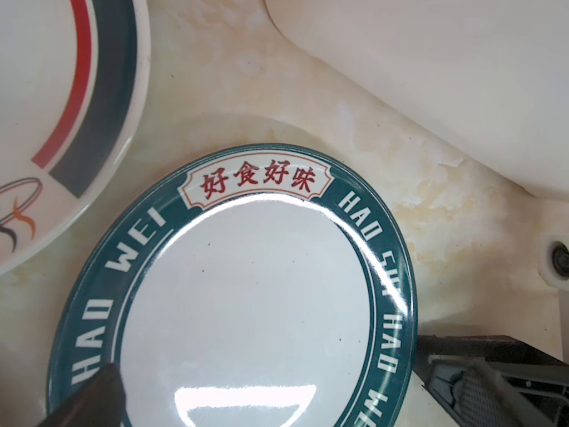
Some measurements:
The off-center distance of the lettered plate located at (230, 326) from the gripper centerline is 1.3 inches to the left.
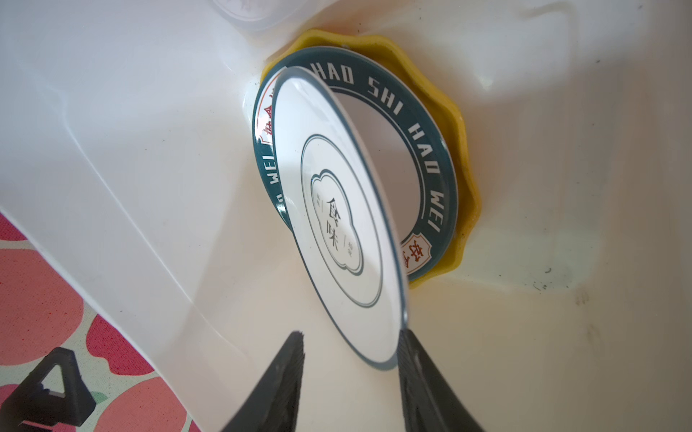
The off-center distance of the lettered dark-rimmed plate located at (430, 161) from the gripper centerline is 1.7 inches to the right.
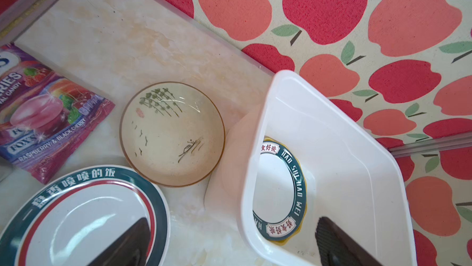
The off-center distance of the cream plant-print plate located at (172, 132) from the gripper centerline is 4.5 inches to the left.
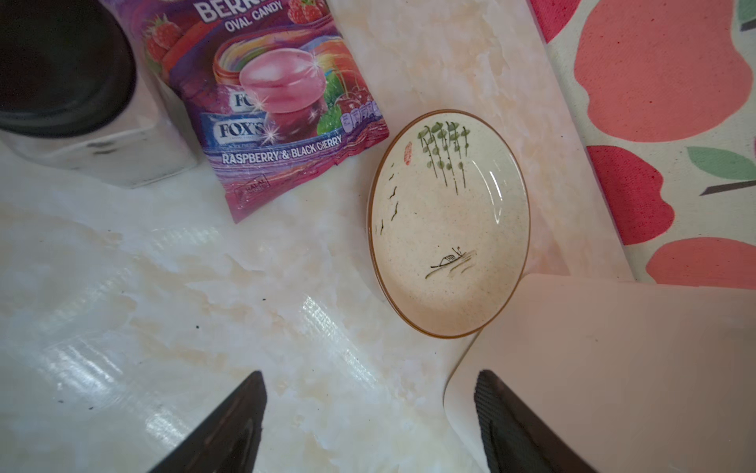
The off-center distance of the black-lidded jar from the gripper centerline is 3.0 inches to the left.
